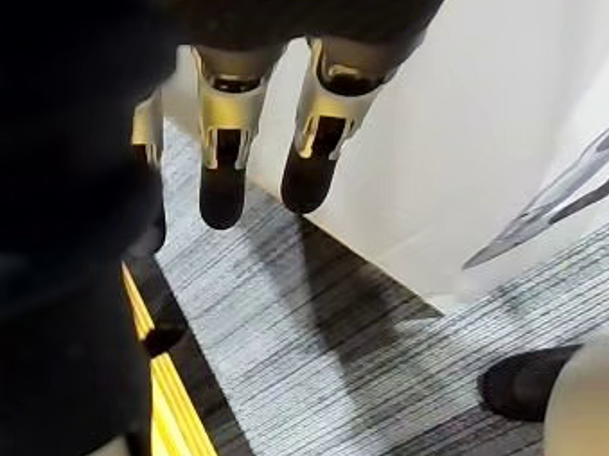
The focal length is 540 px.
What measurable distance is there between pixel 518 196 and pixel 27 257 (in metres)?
0.310

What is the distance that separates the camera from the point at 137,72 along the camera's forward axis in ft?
0.196

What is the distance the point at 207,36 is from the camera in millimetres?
73

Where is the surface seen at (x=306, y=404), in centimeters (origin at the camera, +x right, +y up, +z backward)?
(0.3, -20.0, -60.5)

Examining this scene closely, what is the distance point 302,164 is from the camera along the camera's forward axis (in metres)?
0.149

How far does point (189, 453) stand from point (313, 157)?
38.3 centimetres

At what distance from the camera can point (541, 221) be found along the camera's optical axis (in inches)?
16.14

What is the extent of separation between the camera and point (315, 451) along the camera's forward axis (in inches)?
23.38

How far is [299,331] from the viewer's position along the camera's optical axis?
62.0 cm

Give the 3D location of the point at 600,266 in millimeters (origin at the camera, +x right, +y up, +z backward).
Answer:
(251, -38, -531)

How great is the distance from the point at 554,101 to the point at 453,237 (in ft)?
0.390

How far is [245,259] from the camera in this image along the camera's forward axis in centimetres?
66.1

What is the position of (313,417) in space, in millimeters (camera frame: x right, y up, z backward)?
(11, -213, -600)

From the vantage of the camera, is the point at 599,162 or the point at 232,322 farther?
the point at 232,322

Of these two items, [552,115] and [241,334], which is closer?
[552,115]

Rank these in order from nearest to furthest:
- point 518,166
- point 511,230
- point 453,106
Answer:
point 453,106 < point 518,166 < point 511,230

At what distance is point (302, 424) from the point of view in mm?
603

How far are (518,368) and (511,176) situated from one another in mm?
279

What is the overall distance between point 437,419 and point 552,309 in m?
0.146

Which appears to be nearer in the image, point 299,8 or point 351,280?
point 299,8

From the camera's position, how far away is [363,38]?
82mm

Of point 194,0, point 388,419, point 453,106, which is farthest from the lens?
point 388,419
